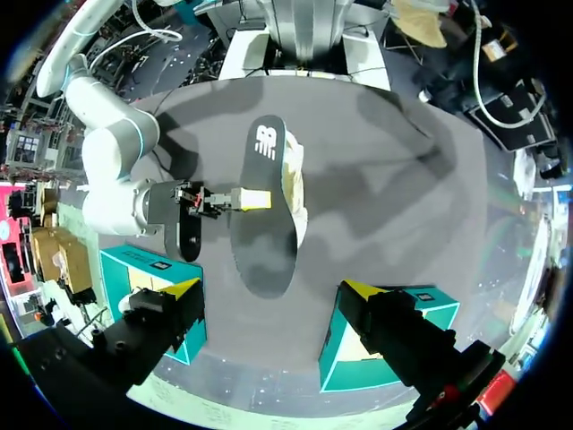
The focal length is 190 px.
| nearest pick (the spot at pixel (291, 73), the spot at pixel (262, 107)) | The spot at pixel (262, 107) |
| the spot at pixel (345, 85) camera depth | 458 mm |
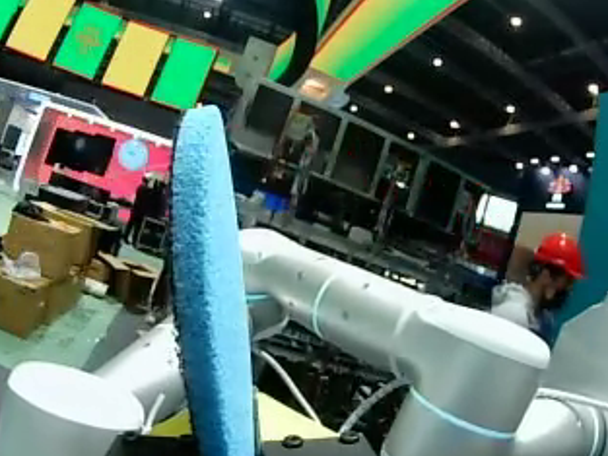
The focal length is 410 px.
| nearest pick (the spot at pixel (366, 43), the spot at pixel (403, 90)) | The spot at pixel (366, 43) |
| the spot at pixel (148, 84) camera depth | 6446 mm |
